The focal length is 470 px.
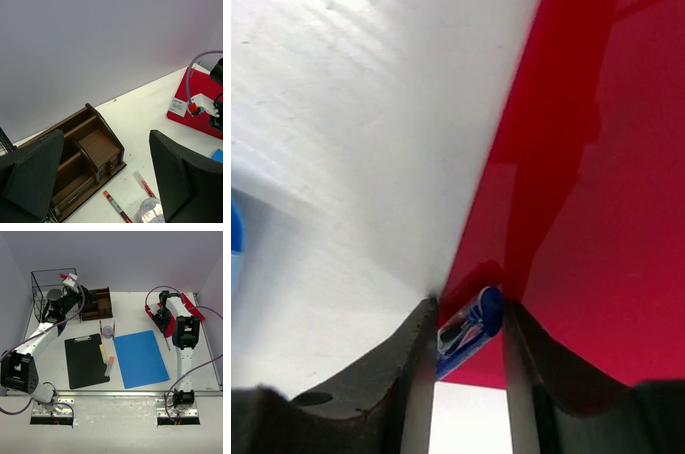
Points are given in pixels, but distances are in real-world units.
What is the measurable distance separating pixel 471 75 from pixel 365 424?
70 mm

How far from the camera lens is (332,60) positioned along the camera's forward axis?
9.5 cm

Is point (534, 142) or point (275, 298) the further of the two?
point (275, 298)

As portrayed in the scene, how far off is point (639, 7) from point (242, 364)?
18.2 cm

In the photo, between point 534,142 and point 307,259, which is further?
point 307,259

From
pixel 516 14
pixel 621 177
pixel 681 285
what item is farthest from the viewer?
pixel 681 285

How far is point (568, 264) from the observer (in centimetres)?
13.5

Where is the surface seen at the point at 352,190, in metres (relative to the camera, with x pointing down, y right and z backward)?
(-0.009, -0.027, -0.120)

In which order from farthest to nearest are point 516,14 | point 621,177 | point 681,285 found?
point 681,285, point 621,177, point 516,14

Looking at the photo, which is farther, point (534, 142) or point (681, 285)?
point (681, 285)

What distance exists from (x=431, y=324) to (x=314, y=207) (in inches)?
1.72

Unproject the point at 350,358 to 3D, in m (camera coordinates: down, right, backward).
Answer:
(0.050, -0.041, -0.179)

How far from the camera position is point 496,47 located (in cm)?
9.2

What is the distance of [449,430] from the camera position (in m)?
0.227

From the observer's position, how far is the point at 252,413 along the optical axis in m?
0.034

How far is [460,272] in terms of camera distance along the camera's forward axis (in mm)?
140

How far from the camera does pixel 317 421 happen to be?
1.71 inches

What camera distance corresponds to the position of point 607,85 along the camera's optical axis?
0.312 ft

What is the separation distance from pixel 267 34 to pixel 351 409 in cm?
7.2

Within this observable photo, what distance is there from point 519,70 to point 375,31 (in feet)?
0.095

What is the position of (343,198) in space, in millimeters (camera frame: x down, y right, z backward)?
(-7, -29, -121)

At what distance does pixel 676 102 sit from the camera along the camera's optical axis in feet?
0.316

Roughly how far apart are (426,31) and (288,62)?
2.9 centimetres
